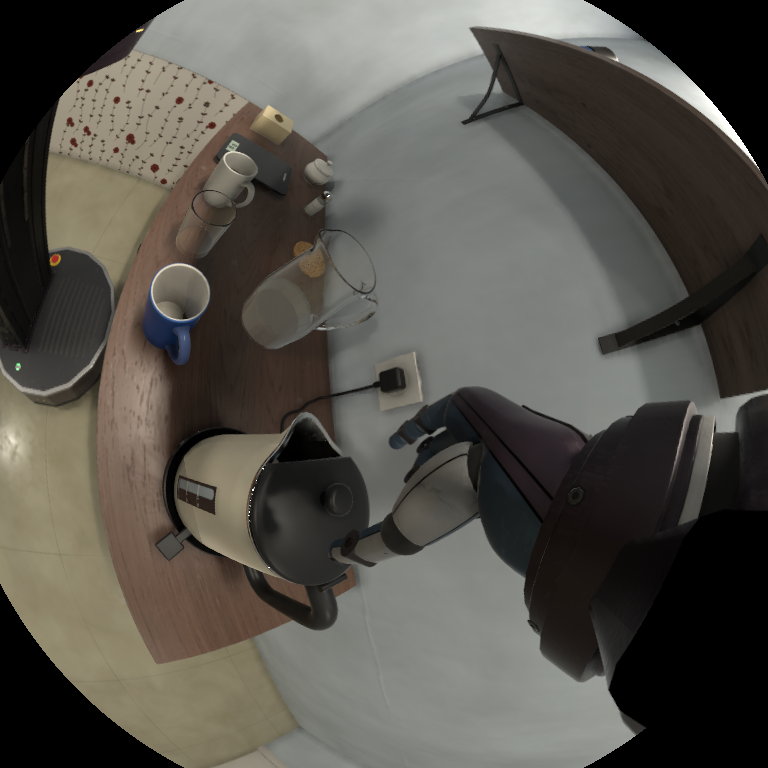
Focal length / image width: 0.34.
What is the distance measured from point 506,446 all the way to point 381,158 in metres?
0.851

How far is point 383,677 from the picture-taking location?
1.133ft

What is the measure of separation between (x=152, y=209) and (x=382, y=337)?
149.7cm

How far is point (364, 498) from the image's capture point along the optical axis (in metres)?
0.215

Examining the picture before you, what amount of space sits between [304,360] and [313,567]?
1.293ft

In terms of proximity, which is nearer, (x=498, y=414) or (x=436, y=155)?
(x=498, y=414)

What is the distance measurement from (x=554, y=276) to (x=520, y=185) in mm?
212

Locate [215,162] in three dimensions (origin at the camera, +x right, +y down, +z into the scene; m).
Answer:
(-0.378, -0.497, 0.344)

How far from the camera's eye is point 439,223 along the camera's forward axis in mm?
432

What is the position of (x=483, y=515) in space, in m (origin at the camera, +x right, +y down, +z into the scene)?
(0.027, 0.035, 0.061)

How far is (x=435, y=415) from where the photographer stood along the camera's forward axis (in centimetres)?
13.3

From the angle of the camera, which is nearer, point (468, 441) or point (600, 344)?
point (468, 441)

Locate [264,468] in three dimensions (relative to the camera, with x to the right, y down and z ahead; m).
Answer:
(-0.079, 0.056, 0.153)

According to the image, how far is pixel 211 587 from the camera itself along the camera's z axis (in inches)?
8.70

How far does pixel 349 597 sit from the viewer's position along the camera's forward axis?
43.7cm

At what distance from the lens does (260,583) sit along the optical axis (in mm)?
224

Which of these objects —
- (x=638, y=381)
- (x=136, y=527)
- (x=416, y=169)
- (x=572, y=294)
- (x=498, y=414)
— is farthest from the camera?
(x=416, y=169)

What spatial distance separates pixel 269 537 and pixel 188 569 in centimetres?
24.2

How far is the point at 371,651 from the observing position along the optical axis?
1.247 feet

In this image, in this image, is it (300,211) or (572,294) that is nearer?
(572,294)

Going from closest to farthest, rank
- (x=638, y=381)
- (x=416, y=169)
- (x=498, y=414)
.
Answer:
(x=498, y=414)
(x=638, y=381)
(x=416, y=169)

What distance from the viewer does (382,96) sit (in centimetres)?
66.5

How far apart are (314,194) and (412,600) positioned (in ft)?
3.437
